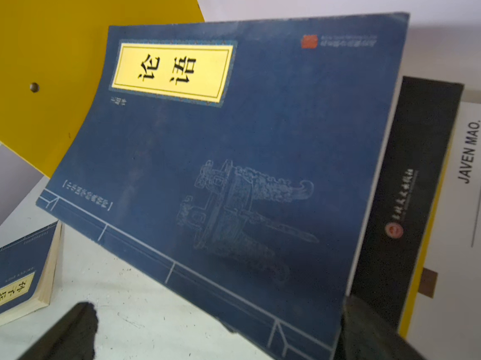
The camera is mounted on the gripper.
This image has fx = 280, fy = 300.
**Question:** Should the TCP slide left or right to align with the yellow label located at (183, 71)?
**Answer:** left

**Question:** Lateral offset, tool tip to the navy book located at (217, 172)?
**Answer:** 0.1 inches to the right

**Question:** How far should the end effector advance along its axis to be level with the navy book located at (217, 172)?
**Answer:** ~2.2 inches

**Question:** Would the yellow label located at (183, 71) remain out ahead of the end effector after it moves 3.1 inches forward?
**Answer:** yes

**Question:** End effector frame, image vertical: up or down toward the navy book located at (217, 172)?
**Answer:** up

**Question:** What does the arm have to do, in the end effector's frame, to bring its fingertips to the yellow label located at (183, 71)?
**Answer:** 0.6 inches to the left; 2.1 inches up; 4.2 inches forward

